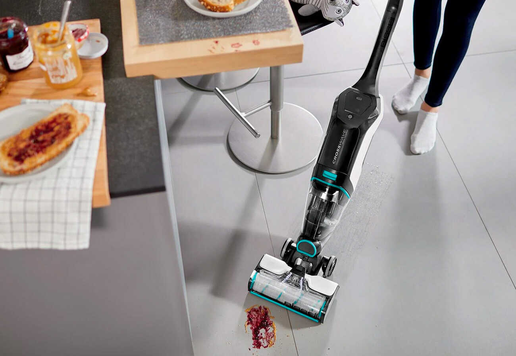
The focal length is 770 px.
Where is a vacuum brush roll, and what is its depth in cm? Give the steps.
Pixel: (291, 289)
Opposite edges: (253, 271), (328, 305)
Apparent span = sqrt((328 - 253)^2 + (305 - 271)^2) = 82 px
Real span: about 26.0 cm
Distance = focal length * real span / apparent span = 770 * 26.0 / 82 = 244.1 cm
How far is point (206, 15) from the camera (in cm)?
209.6
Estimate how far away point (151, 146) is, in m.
1.886
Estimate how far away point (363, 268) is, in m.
2.560
